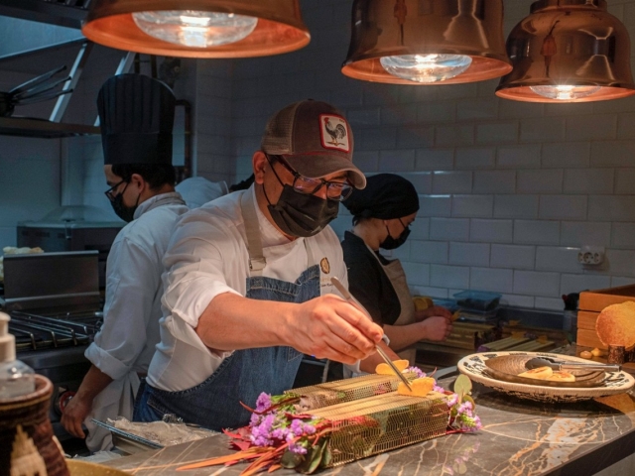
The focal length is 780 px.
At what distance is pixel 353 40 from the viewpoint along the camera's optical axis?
2015 millimetres

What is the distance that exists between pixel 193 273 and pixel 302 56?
3915mm

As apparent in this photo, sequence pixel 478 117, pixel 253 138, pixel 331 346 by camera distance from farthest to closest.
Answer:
pixel 253 138 > pixel 478 117 > pixel 331 346

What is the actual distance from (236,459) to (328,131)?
1135 millimetres

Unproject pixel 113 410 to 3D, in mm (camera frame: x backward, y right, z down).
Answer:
(-3284, -852, 720)

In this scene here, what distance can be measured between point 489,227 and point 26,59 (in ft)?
11.8

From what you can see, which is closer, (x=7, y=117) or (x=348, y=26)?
(x=7, y=117)

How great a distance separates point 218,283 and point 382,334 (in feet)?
1.80

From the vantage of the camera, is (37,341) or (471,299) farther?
(471,299)

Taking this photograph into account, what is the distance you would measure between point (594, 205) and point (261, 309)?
309 centimetres

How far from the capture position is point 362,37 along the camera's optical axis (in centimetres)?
196

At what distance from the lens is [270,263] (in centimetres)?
252

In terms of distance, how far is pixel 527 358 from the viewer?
2345 millimetres

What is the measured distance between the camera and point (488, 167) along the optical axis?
15.8 feet

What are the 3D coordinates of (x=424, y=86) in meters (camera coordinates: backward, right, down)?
(-5.10, 0.70, -0.99)

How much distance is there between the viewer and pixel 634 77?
14.0 feet

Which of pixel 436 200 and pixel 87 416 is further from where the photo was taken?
pixel 436 200

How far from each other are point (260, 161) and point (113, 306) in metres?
1.04

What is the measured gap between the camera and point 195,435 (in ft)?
6.50

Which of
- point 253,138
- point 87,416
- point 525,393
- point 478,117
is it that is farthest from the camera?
point 253,138

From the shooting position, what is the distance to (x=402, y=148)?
522 centimetres

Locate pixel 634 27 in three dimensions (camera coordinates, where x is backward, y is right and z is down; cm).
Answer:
(-428, 174, -116)

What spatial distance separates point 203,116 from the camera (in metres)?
5.99
